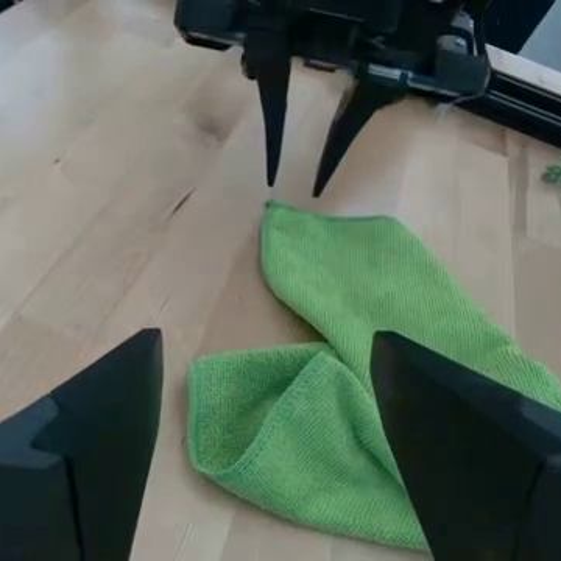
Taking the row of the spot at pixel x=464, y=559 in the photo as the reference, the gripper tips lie above it.
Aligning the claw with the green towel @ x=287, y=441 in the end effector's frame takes 1.9 cm right and 9.2 cm down.
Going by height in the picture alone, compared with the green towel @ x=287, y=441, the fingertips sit higher.
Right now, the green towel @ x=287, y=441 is 13.3 cm from the gripper tips.
